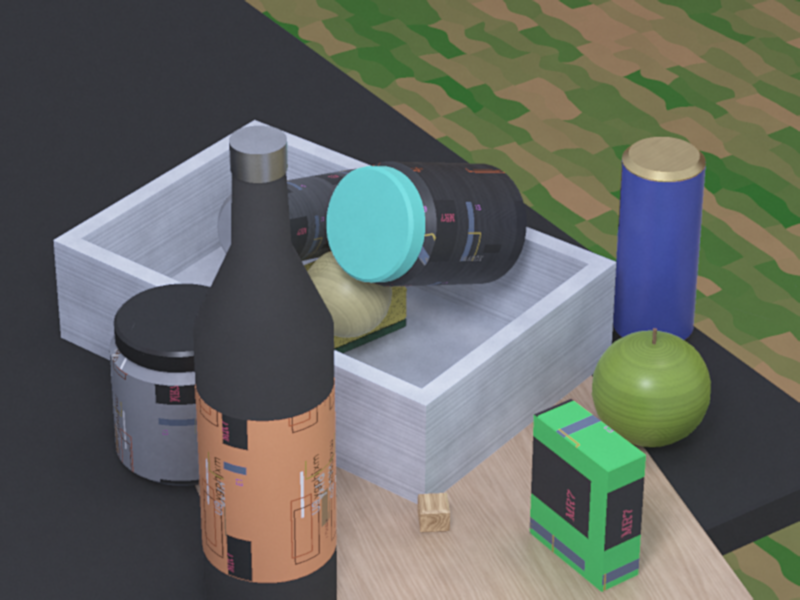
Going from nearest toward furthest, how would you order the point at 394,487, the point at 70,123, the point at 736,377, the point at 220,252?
the point at 394,487 → the point at 736,377 → the point at 220,252 → the point at 70,123

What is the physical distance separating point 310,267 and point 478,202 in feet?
0.52

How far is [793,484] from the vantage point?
1652mm

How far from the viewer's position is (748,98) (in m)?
3.96

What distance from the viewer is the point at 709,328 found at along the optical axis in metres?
3.46

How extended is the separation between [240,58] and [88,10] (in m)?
0.15

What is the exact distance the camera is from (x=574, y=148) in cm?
384.0

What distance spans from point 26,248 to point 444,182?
1.167 ft

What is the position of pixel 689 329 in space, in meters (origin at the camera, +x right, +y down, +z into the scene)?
(0.190, 0.019, 1.777)

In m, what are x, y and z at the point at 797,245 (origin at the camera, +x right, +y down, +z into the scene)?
(0.531, -0.073, 3.623)

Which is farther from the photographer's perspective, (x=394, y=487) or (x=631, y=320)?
(x=631, y=320)

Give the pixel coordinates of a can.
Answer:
(658, 237)

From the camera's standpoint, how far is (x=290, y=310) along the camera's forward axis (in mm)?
1428

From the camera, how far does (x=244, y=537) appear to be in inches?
58.77

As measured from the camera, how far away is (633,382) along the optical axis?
64.74 inches

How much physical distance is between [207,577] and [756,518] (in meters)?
0.34

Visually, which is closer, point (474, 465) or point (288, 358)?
point (288, 358)

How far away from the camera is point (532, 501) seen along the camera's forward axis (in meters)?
1.59

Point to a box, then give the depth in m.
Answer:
[587, 494], 1.542 m
